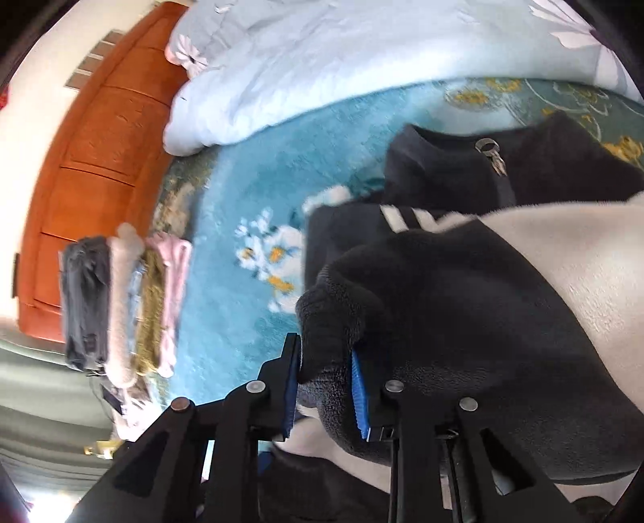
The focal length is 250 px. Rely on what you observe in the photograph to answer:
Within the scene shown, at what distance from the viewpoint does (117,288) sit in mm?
333

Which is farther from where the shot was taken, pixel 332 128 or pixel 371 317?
pixel 332 128

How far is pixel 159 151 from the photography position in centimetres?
73.3

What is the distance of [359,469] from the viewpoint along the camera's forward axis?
148mm

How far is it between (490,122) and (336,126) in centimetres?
17.8

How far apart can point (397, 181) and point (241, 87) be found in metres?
0.357

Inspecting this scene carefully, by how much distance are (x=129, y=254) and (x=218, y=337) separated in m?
0.237

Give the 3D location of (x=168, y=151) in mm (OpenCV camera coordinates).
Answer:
(-490, -400, 614)

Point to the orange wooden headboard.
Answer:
(92, 161)

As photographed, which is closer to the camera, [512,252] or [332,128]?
[512,252]

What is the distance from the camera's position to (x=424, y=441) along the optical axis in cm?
4.9

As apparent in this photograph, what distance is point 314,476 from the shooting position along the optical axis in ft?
0.560

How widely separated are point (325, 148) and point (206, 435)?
0.290m

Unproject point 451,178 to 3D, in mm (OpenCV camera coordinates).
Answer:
(91, -68, 147)

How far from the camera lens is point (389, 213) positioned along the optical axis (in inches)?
6.38

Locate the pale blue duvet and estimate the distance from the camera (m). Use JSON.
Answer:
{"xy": [322, 68], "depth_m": 0.245}

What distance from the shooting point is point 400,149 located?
159 mm

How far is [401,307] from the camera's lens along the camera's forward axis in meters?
0.109

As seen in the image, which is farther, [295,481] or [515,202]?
[295,481]
